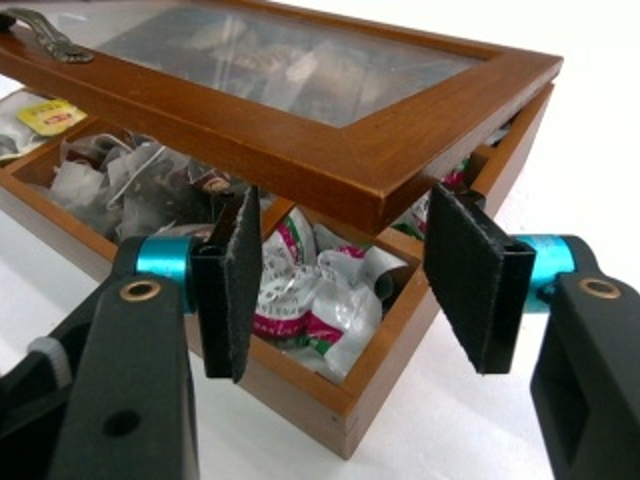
### How far away does point (459,179) sit from the point where this was shot? Reply in plain English.
18.1 centimetres from the camera.

### Can you tell how far point (127,161) is from the camera? Reply in plain English.
19.7 centimetres, roughly.

### If you stretched a string from point (7,63) straight to point (463,363), how long would it be? Reply in plain English.
approx 22.4 centimetres

